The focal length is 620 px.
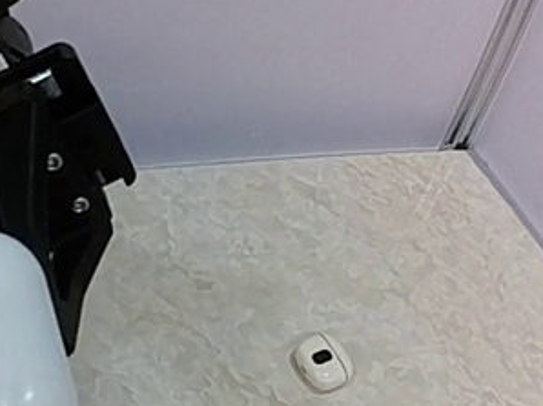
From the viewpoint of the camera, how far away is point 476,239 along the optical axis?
2.502 ft

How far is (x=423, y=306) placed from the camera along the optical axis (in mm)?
653

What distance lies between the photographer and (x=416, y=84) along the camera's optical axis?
860 millimetres

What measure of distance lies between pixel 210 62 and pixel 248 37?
0.053m

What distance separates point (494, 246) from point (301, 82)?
31.9 cm

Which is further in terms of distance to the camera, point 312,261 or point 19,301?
point 312,261

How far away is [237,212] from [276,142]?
17.3 centimetres

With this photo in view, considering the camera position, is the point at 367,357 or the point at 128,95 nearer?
the point at 367,357

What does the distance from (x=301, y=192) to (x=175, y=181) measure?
5.91 inches

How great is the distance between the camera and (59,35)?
0.601 metres

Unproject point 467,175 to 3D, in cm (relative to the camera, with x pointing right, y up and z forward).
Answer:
(28.1, 4.2, 86.6)

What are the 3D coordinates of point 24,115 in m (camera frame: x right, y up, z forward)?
(-0.075, 0.028, 0.181)

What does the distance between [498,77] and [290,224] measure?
1.381ft

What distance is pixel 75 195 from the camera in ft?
0.681

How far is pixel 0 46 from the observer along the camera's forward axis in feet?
0.822

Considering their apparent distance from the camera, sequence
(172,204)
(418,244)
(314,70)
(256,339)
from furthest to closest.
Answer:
(314,70), (418,244), (172,204), (256,339)

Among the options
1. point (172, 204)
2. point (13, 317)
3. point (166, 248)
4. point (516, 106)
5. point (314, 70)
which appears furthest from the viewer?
point (516, 106)

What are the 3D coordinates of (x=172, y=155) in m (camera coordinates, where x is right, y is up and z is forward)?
(-0.124, 0.060, 0.774)

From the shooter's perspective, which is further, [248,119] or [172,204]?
[248,119]

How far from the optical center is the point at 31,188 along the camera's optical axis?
168 millimetres

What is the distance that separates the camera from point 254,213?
698 millimetres

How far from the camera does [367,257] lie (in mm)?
687

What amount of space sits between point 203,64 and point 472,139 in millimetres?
470
